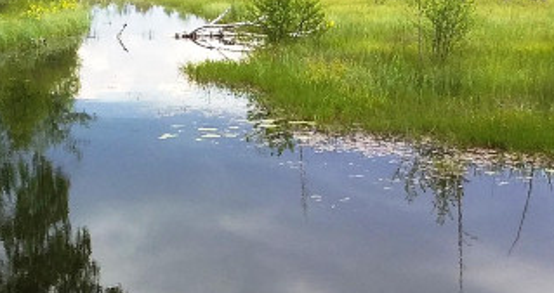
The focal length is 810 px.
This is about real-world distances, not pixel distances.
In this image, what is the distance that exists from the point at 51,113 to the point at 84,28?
1584cm

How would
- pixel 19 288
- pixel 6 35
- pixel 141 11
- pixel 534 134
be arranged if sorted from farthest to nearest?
pixel 141 11, pixel 6 35, pixel 534 134, pixel 19 288

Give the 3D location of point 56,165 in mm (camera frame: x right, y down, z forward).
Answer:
(-2796, 251, 10455)

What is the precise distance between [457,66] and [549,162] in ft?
14.3

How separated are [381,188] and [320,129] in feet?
10.9

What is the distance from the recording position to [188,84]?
56.7 ft

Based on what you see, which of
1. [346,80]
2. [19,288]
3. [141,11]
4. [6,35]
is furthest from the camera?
[141,11]

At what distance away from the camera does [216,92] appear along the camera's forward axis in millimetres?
16238

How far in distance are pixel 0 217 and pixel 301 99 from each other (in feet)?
22.3

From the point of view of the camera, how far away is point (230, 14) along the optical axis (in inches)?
1237

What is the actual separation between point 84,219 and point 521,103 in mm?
7190

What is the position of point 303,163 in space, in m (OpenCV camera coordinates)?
(0.34, 0.23, 10.50)

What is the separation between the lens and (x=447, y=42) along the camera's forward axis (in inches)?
604

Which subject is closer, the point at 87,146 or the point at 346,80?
the point at 87,146

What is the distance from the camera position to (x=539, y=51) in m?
16.2

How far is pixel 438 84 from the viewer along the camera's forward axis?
44.6 feet

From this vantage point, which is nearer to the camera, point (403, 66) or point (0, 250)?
point (0, 250)

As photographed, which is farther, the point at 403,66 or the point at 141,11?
the point at 141,11

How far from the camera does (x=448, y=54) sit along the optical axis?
50.4 feet

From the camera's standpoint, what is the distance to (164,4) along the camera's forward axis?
4921 centimetres

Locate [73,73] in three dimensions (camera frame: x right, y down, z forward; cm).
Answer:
(-463, -165, 1892)

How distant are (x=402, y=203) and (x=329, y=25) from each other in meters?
12.8

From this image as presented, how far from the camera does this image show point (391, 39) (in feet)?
63.3
